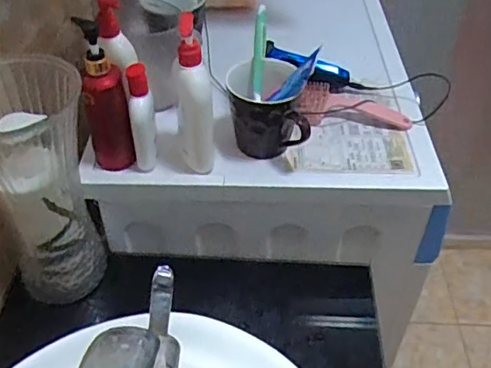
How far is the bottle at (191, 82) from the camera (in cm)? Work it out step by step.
Endpoints: (186, 11), (200, 174)
Physical size ≈ 19.5 cm
Size in pixels = sqrt((200 - 186)^2 + (174 - 11)^2) = 164 px
Focal length ≈ 540 px
Depth = focal length * physical size / size in pixels = 540 * 19.5 / 164 = 64.2 cm
